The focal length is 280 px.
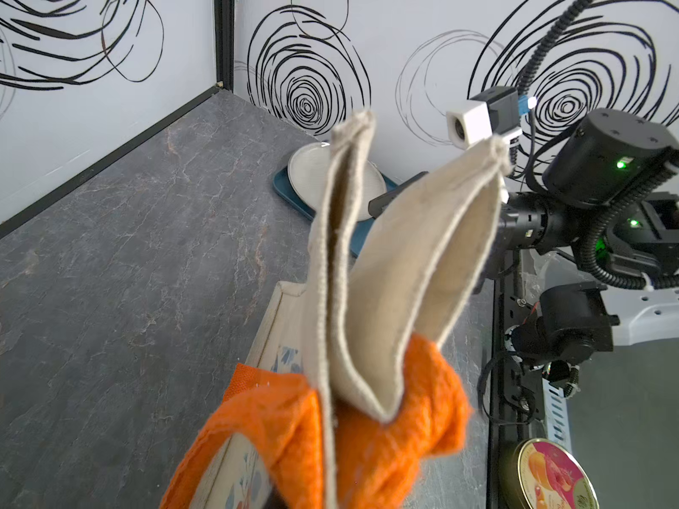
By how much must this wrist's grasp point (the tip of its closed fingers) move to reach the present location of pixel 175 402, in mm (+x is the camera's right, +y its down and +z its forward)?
(-185, 109, 222)

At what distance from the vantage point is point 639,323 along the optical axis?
362mm

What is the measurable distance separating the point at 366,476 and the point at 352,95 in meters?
0.69

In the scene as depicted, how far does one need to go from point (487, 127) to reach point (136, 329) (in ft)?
1.42

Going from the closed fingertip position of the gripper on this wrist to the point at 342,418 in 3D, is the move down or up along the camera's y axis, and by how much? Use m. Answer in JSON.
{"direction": "up", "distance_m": 0.017}

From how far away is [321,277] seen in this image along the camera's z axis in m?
0.06

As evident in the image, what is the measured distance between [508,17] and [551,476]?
62.3cm

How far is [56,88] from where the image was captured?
0.38 meters

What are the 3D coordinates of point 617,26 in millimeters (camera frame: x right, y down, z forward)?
(403, -311, 445)

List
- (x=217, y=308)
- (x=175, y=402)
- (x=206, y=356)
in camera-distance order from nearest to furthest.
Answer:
1. (x=175, y=402)
2. (x=206, y=356)
3. (x=217, y=308)

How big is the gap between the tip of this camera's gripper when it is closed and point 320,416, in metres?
0.04

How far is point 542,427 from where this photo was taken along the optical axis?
447 millimetres

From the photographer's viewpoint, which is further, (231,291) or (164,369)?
(231,291)

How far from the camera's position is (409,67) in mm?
566

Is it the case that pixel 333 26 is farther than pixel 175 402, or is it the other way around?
pixel 333 26

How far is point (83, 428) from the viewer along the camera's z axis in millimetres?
279

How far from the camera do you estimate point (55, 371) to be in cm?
29.4

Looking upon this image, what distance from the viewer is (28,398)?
0.904ft

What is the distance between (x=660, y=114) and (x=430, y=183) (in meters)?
0.67

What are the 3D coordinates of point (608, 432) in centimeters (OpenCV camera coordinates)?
(42.7, 26.5, 48.0)

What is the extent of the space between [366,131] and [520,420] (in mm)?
523

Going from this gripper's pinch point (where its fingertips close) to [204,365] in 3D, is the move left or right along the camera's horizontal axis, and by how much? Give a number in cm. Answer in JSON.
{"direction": "left", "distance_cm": 16.4}

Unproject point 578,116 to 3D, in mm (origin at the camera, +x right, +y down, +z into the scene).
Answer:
(416, -228, 529)

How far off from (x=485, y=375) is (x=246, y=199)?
0.48m

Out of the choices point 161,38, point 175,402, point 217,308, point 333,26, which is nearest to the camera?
point 175,402

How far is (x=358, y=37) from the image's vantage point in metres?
0.56

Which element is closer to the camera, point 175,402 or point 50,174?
point 175,402
